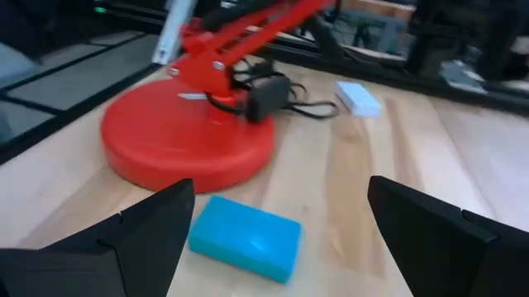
To center on the small white block at 358,97, the arm must translate right.
The small white block at 358,97 is at a depth of 13.1 in.
